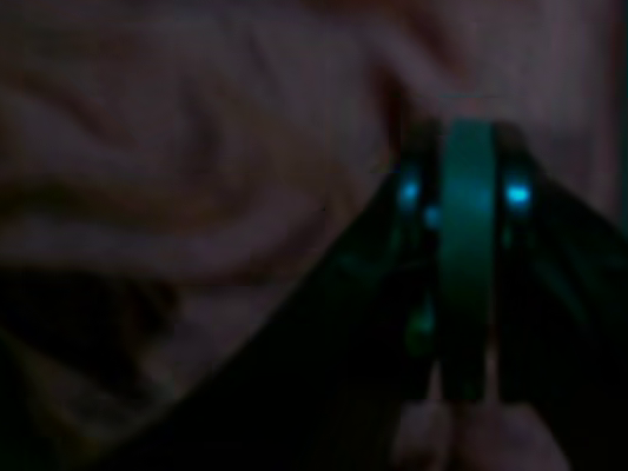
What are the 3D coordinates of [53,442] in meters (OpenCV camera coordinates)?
(-0.091, 0.075, 0.268)

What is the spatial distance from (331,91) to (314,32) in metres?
0.02

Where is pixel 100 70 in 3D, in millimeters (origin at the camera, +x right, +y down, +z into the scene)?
(-61, -50, 213)

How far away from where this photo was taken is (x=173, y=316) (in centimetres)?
23.0

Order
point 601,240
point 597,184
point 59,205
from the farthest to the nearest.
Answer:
point 59,205 → point 597,184 → point 601,240

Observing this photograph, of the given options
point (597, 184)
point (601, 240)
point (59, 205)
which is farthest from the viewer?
point (59, 205)

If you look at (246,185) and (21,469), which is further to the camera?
(21,469)

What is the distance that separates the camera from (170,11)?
0.656 ft

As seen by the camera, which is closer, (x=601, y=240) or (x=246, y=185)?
(x=601, y=240)

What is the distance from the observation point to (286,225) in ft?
0.67

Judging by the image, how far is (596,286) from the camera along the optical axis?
0.07 meters

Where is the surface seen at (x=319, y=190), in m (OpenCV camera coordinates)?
(0.003, -0.014, 0.199)

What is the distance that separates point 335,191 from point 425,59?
1.89 inches

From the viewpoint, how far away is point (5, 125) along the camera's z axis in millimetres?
229

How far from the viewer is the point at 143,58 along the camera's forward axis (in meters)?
0.21

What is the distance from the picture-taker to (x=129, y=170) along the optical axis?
0.22m

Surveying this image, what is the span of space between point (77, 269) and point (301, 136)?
90mm

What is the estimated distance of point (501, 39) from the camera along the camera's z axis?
16.7cm

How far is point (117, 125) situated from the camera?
0.711 feet

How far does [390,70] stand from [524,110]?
4.0 centimetres

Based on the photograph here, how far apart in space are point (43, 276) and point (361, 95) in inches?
4.90

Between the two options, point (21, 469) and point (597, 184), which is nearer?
point (597, 184)

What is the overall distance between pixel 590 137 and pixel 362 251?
0.369 ft
